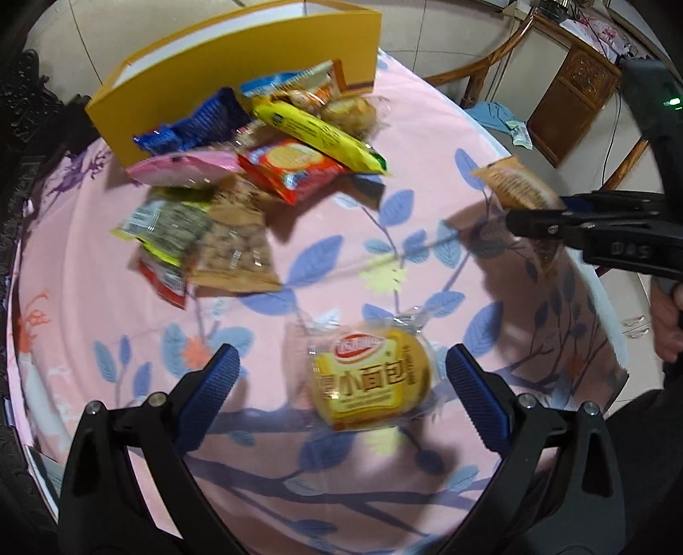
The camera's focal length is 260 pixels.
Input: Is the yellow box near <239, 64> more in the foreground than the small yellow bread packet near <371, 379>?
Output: No.
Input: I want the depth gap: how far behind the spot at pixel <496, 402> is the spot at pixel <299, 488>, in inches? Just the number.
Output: 2.4
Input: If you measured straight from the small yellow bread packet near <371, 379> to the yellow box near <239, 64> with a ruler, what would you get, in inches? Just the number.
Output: 11.3
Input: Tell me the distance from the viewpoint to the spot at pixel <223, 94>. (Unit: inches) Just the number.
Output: 6.5
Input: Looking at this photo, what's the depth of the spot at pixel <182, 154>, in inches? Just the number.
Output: 5.7
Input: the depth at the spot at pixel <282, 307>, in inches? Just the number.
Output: 7.0
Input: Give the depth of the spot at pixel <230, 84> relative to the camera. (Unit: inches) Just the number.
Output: 7.8
